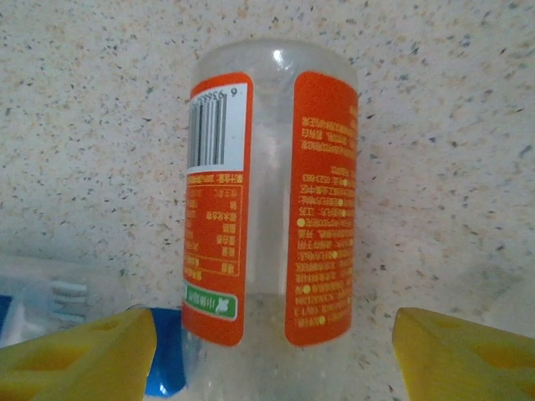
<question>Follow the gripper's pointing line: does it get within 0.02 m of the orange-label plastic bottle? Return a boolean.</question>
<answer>False</answer>
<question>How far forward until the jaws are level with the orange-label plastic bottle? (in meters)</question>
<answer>0.009</answer>
